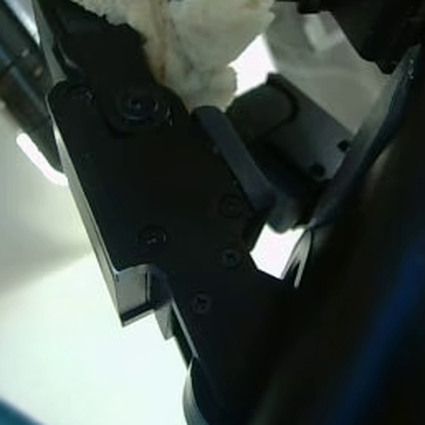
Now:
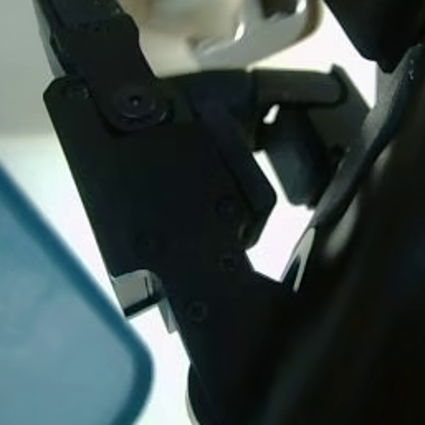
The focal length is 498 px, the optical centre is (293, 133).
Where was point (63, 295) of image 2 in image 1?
out of view
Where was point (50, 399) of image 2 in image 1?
out of view
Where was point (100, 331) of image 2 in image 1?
out of view
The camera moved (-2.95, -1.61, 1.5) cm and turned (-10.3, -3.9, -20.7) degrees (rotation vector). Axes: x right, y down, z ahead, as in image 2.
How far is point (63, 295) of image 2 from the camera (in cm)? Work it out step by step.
In image 1: out of view, so can't triangulate
Depth by eye ≈ 29.5 cm
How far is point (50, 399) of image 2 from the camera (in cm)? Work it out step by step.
In image 1: out of view, so can't triangulate
Depth by eye ≈ 28.9 cm
